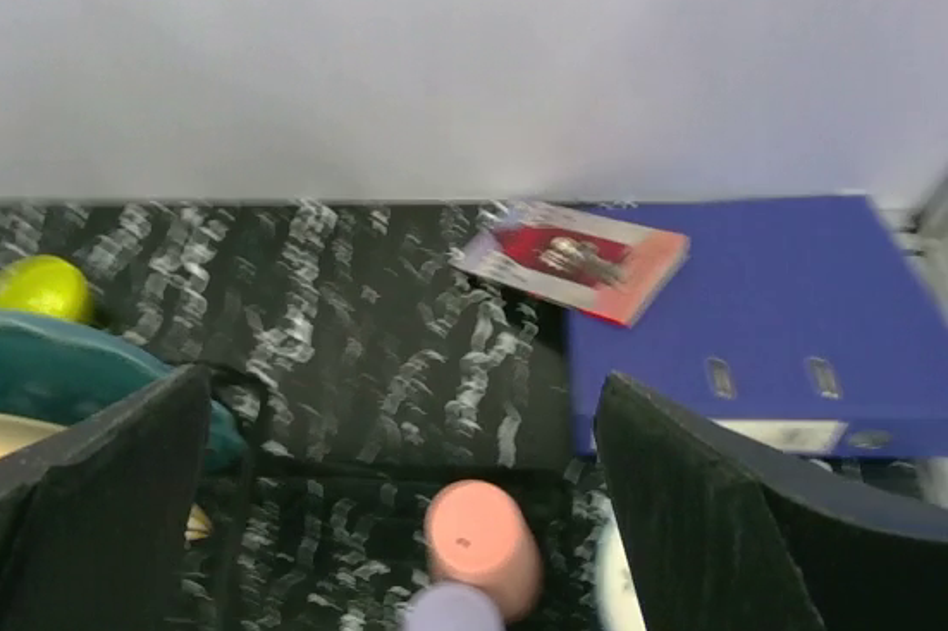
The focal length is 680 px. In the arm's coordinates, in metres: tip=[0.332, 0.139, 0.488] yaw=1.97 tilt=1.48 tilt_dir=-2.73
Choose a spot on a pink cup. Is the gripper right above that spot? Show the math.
Pink cup: at (479, 539)
Going straight down, the gripper lands at: (489, 629)
Gap right in the picture ≈ -0.002 m
Gap up in the picture ≈ 0.053 m
Picture right, in the arm's axes = (cos(yaw), sin(yaw)) = (cos(1.97), sin(1.97)) = (-0.389, 0.921)
Picture up, in the arm's axes = (-sin(yaw), cos(yaw)) = (-0.921, -0.389)
Move = gap right × picture right + gap up × picture up = -0.002 × (-0.389, 0.921) + 0.053 × (-0.921, -0.389) = (-0.048, -0.022) m
Target = tip + move = (0.332, 0.139) + (-0.048, -0.022) = (0.284, 0.117) m
Length of the move = √((-0.048)² + (-0.022)²) = 0.053 m
Lined up (within 0.02 m)? 0.053 ≥ 0.02, so no
